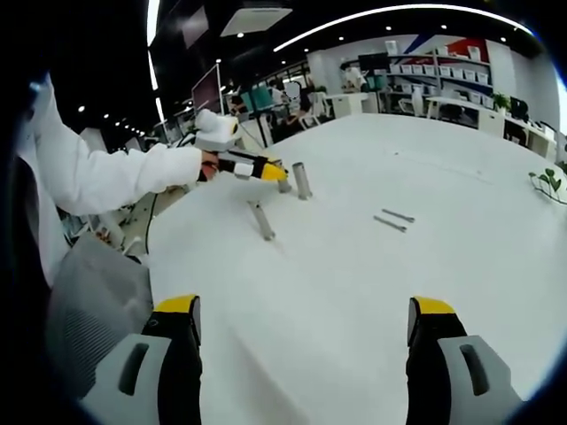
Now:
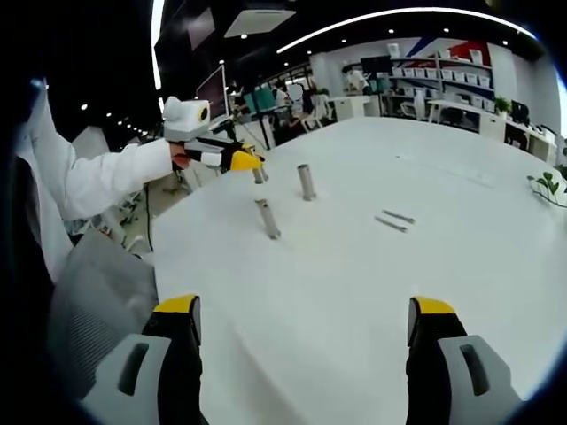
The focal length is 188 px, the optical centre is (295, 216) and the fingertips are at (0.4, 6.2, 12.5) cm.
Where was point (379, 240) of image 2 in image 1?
[377, 241]
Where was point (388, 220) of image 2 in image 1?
[387, 219]
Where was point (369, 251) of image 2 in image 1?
[367, 253]
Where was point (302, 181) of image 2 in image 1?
[297, 180]
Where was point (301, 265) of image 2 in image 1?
[297, 267]
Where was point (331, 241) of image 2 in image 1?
[328, 242]
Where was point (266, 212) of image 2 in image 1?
[259, 213]
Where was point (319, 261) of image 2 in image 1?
[315, 263]
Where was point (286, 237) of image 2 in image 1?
[281, 238]
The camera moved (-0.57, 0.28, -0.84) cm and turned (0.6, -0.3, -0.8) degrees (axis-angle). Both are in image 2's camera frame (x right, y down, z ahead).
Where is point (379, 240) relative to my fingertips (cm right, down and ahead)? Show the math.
Same point in image 1: (377, 241)
Lens distortion: small
Corrected for the turn = (377, 241) rotated by (-0.6, 0.3, 0.8) degrees = (378, 244)
Parallax in y = 244 − 240 = 4 px, too small to triangulate
Depth ≈ 22.6 cm
Right of the camera ≈ 10.9 cm
Down from the camera ≈ 3.2 cm
Offset = (right, down, depth) − fingertips = (10.9, 3.2, 22.6) − (0.4, 6.2, 12.5) = (10.5, -3.0, 10.1) cm
Would the fingertips close on that exact spot? no
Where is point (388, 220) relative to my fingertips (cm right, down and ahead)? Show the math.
Same point in image 1: (387, 219)
Lens distortion: small
Corrected for the turn = (387, 219) rotated by (-0.6, 0.3, 0.8) degrees = (388, 222)
Parallax in y = 222 − 220 = 2 px, too small to triangulate
Depth ≈ 25.0 cm
Right of the camera ≈ 13.5 cm
Down from the camera ≈ 0.5 cm
Offset = (right, down, depth) − fingertips = (13.5, 0.5, 25.0) − (0.4, 6.2, 12.5) = (13.1, -5.7, 12.5) cm
Would the fingertips close on that exact spot? no
